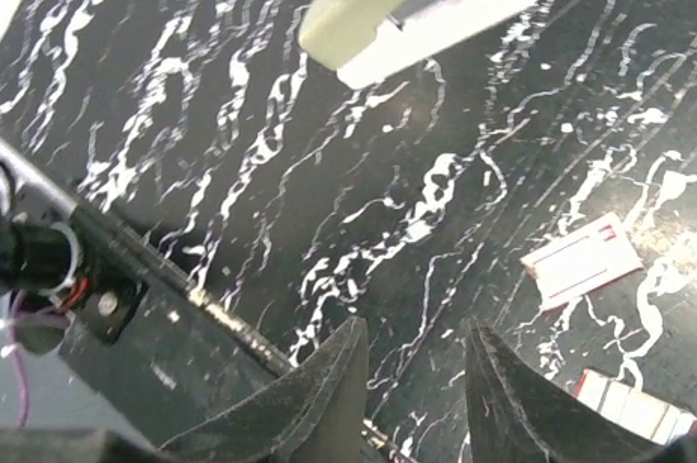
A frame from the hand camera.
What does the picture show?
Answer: A gripper is held over a black surface with white marbling, with a small white and red rectangular item, a striped item and a pale object at the top.
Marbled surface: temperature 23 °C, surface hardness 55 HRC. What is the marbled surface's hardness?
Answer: 55 HRC
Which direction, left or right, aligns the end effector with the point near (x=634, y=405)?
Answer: right
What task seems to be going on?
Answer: Possibly picking up small tabletop items.
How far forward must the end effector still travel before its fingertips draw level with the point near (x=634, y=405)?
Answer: 0.086 metres
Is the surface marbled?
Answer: Yes, it has a black and white marbled pattern.
